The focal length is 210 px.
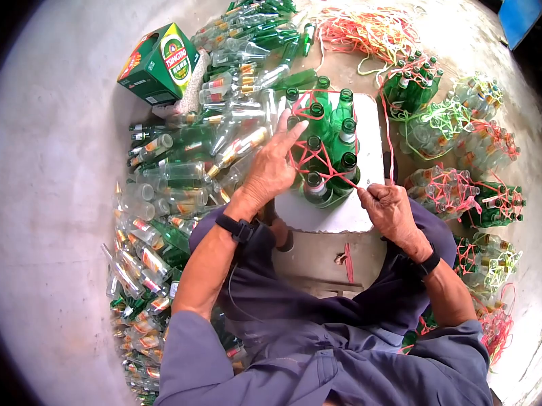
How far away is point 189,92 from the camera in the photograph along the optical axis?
875mm

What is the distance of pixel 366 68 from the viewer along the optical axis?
78.8 cm

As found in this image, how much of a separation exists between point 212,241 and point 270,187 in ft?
0.421

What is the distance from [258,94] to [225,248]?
81.0cm

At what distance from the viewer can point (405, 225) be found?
26.5cm

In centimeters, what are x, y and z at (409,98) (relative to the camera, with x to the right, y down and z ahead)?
(51.8, -40.7, 59.7)

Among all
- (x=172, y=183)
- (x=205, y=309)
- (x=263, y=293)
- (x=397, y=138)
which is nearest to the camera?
(x=205, y=309)

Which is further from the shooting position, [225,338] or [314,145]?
[225,338]

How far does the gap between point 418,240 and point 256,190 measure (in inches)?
10.68

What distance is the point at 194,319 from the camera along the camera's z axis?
26.1cm

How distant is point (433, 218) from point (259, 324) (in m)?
0.468

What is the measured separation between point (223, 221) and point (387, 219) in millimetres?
260

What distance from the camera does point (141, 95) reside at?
0.763m

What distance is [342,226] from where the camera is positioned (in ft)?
1.837

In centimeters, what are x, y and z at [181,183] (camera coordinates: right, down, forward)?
(-38.3, -8.4, 83.8)

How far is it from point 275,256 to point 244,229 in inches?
21.18

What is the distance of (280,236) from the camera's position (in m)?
0.742

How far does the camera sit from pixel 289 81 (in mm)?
851

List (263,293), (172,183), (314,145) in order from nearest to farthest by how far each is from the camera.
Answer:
(314,145)
(263,293)
(172,183)

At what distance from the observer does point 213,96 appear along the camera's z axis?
789 mm

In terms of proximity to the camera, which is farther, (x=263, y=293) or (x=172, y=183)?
(x=172, y=183)

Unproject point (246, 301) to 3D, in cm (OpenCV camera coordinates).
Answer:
(-5.5, 20.7, 40.6)
